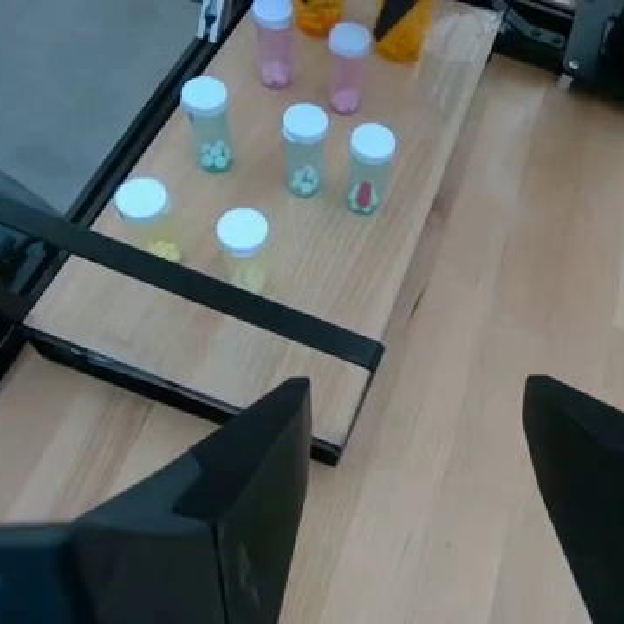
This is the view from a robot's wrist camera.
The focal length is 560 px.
teleop check: sideways distance from claw to the pink bottle located at x=351, y=40 (inches)?

left 1.1 inches

Ignoring left-right and up-down, how far ahead of the fingers along the tool axis is the pink bottle located at x=351, y=40 (inches)?

about 12.3 inches

So if I just push forward from here, do I pass within 0.6 inches of the white cap located at x=373, y=139?

no

Is the white cap located at x=373, y=139 still farther away than 6.1 inches along the line the tool tip is pointing?

yes

Figure out if the end effector must move up or down in its own image frame to point at the pink bottle located at x=351, y=40.

up

